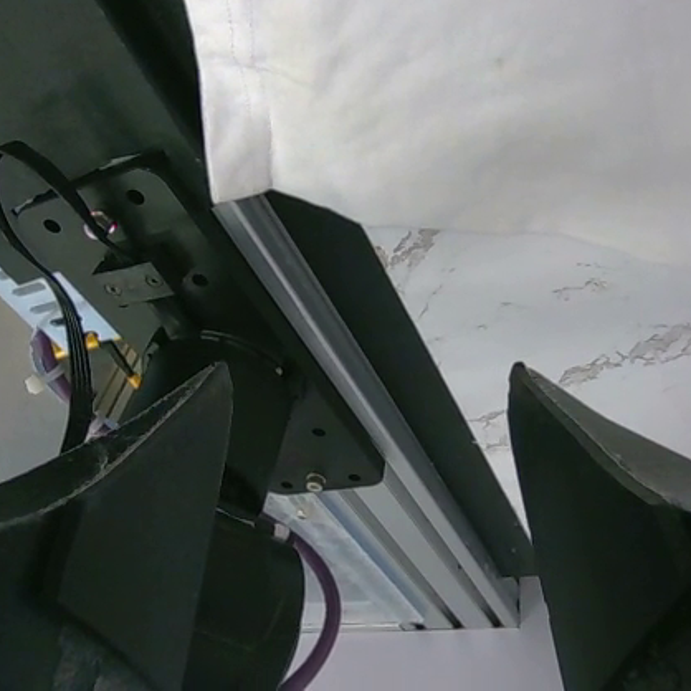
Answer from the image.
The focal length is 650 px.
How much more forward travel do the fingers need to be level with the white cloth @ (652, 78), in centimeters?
8.2 centimeters.
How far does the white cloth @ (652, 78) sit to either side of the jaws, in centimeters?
Right by 8.0 centimeters.
